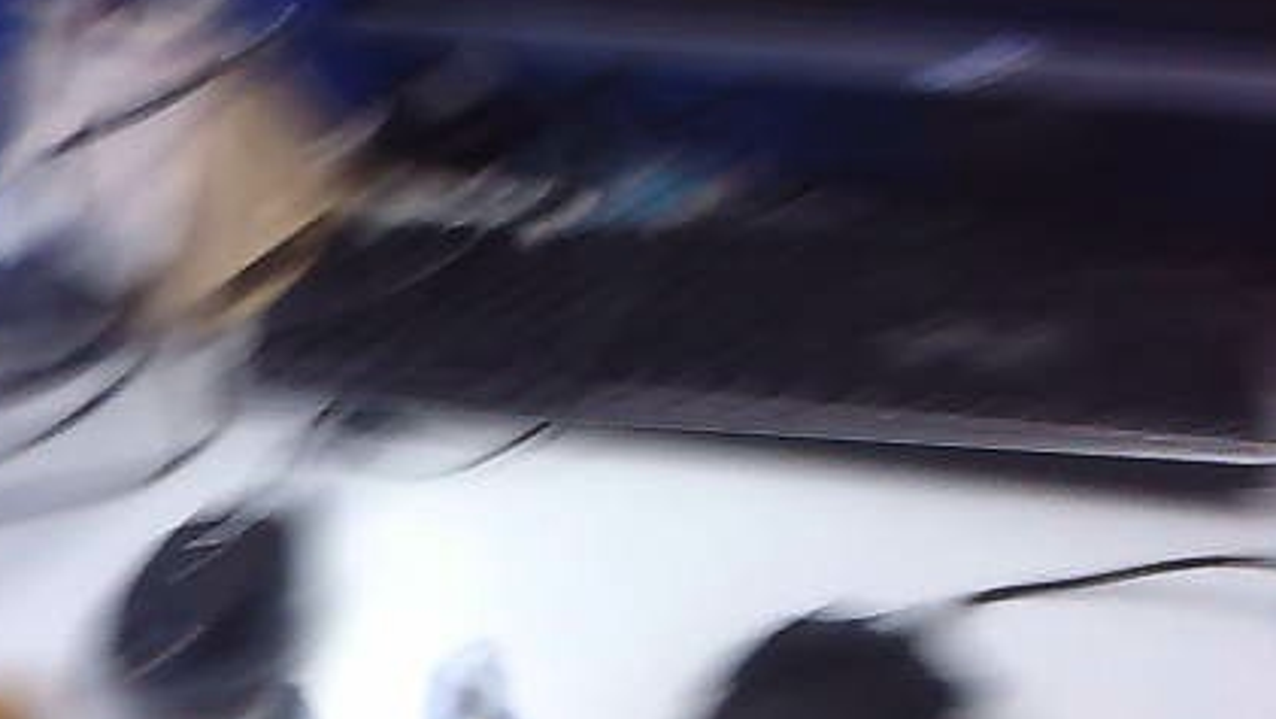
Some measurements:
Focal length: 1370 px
1. Let me know the length of the black keyboard at (895, 326). Give it in inches. Reply in plain English.
Probably 16 in.
2. Now find how far the black keyboard at (895, 326) is from the black mouse at (835, 702). Give it in inches. Reply in plain English.
I'd say 8 in.
3. Looking at this photo, is the black mouse at (835, 702) or the black keyboard at (895, 326) farther from where the picture was taken? Reply in plain English.
The more distant is the black keyboard.
